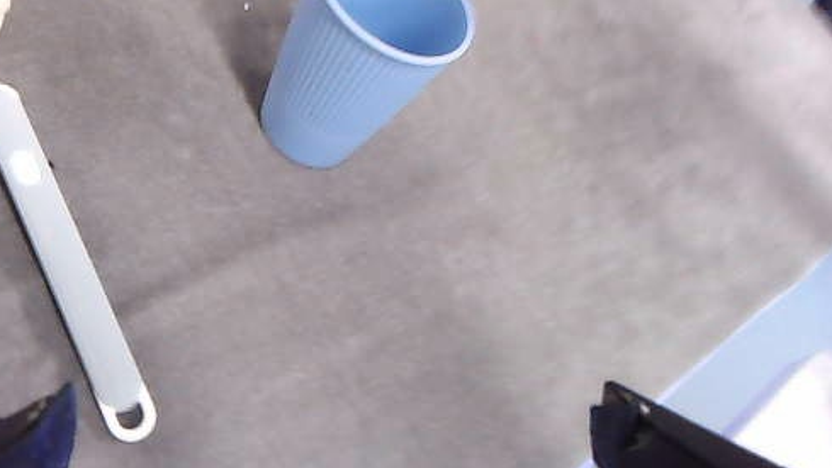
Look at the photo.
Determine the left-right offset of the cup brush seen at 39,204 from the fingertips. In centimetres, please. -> Probably 12.6 cm to the left.
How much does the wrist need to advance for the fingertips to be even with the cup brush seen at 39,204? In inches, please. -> About 7.8 in along the axis.
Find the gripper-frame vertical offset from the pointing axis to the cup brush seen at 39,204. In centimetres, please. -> Move the gripper 2.2 cm down.
